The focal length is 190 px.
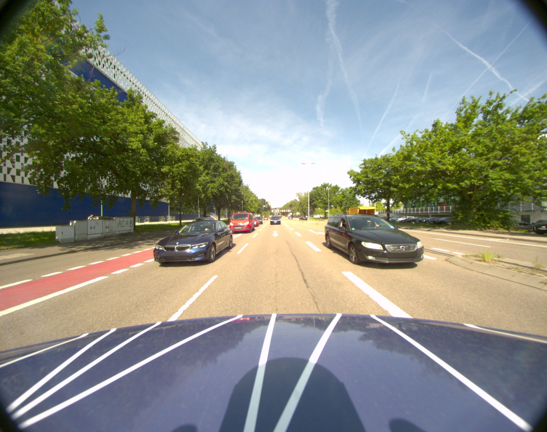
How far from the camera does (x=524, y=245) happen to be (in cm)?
1035

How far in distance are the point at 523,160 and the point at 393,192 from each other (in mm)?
14947

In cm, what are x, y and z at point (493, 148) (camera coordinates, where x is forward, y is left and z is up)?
(1522, -1733, 553)

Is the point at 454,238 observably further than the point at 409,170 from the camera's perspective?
No

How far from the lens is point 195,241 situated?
249 inches

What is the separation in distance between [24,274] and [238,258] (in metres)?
7.03

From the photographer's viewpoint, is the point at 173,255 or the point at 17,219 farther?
the point at 17,219

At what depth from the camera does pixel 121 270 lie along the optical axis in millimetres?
6421

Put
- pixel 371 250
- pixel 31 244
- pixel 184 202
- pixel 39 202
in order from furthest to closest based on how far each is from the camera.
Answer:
pixel 184 202 > pixel 39 202 > pixel 31 244 > pixel 371 250

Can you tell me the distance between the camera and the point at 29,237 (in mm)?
13666

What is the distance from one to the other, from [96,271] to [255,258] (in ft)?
17.7

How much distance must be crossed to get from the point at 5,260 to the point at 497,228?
33.9 m

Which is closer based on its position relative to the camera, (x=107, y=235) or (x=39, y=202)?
(x=107, y=235)

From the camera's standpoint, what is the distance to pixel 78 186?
55.6 feet

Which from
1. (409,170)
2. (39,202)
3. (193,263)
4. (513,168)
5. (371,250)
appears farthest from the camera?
(39,202)

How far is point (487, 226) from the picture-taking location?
17.9 m

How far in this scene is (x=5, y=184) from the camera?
19992 mm

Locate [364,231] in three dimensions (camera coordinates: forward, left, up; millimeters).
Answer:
(6758, -3180, -461)

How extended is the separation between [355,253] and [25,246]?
1718 centimetres

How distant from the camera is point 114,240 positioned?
14.5 metres

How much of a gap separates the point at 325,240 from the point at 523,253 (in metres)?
7.88

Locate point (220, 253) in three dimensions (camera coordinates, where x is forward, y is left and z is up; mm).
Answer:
(7705, 2178, -1409)

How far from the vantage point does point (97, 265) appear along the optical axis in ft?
23.8
